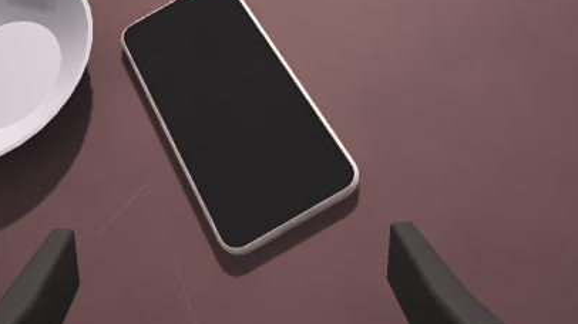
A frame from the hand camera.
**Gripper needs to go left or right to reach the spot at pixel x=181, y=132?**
left

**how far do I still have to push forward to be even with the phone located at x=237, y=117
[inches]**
about 6.2 in

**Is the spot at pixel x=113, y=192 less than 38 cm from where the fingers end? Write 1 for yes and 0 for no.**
1

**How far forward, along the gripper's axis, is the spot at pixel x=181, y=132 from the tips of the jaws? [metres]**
about 0.159 m

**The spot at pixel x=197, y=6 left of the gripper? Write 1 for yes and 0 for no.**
1

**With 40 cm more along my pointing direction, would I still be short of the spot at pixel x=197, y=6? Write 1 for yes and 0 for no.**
0

